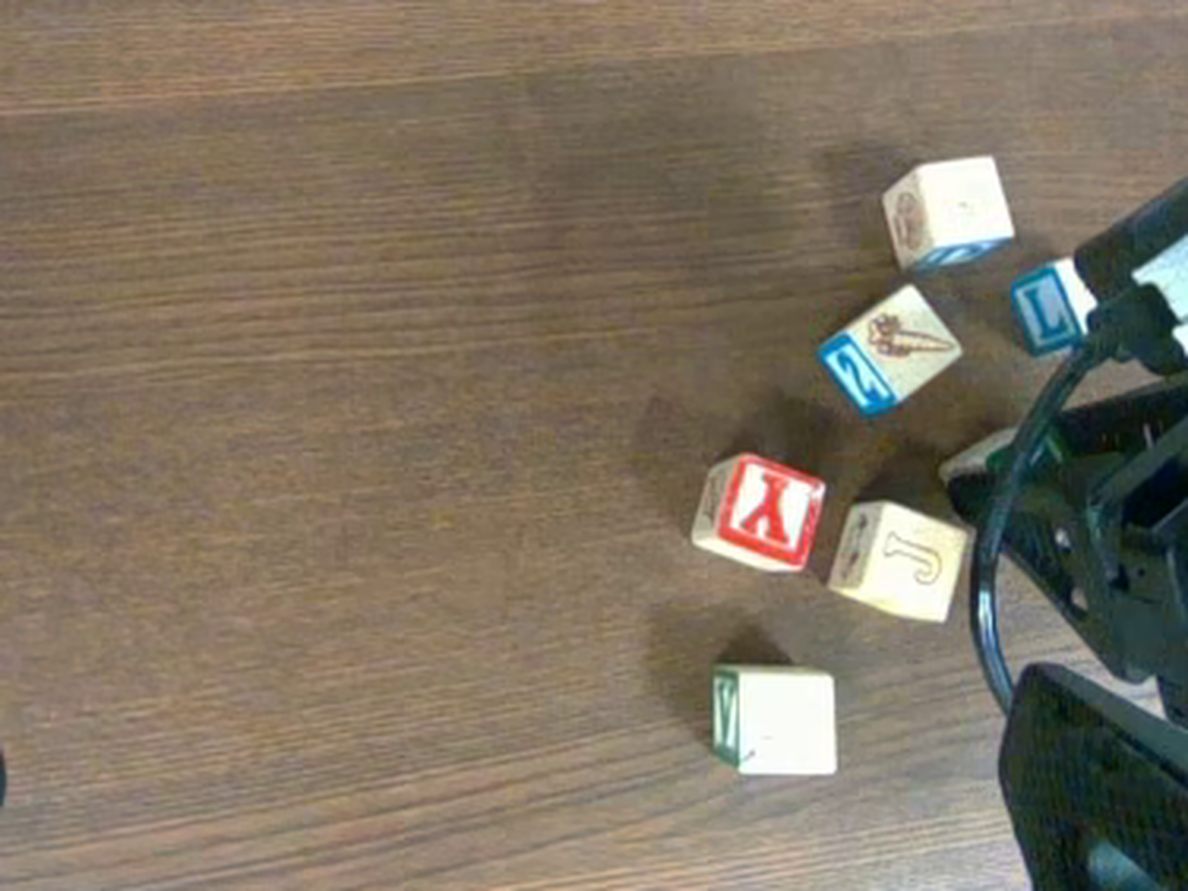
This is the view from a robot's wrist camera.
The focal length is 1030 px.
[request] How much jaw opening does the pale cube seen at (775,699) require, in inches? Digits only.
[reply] 1.4
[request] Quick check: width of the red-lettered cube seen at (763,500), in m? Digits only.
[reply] 0.036
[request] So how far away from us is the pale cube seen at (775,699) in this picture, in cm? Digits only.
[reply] 32.0
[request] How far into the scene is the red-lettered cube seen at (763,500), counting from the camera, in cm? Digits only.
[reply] 33.2
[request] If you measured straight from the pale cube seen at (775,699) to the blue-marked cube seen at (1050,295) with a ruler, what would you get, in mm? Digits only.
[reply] 176
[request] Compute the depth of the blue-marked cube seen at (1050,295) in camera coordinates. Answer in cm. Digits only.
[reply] 36.5
